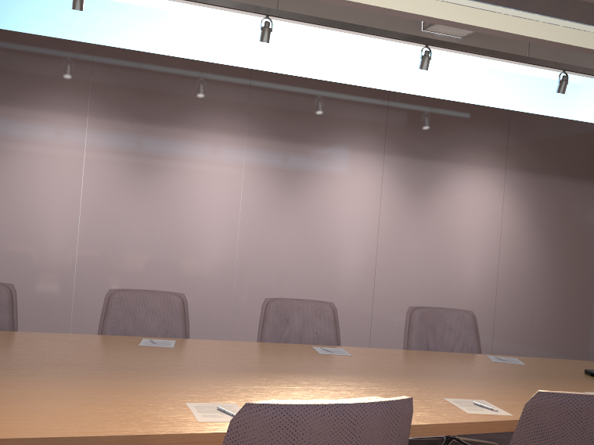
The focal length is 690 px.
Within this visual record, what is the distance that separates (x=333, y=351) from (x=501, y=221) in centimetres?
498

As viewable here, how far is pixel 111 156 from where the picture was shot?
6558 mm

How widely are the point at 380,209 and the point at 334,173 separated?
0.66 meters

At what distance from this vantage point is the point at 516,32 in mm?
3415

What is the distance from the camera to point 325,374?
9.71 feet

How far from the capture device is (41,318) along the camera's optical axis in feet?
20.8

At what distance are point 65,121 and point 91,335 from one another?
3488 mm

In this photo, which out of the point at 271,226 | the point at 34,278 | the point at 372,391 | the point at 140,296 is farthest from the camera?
the point at 271,226

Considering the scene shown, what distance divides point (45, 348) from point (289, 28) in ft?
17.5

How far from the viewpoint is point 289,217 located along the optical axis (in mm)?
7175

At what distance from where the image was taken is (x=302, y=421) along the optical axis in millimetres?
1478

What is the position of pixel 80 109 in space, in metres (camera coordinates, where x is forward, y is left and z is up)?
(6.46, 2.03, 1.06)

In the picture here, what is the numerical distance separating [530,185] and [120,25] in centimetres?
490

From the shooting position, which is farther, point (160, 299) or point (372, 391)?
point (160, 299)

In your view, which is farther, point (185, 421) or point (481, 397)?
point (481, 397)

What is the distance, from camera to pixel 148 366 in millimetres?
2795

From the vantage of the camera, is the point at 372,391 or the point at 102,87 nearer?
the point at 372,391

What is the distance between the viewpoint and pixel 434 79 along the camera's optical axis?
8.15 meters

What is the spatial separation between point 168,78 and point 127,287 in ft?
6.78

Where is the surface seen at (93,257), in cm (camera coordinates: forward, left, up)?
(649, 193, -33)

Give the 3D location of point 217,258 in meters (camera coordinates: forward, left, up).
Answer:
(6.91, 0.79, -0.36)

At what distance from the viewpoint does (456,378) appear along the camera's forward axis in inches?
123

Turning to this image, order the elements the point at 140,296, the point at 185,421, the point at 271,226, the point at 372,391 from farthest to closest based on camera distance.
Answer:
the point at 271,226 > the point at 140,296 > the point at 372,391 > the point at 185,421
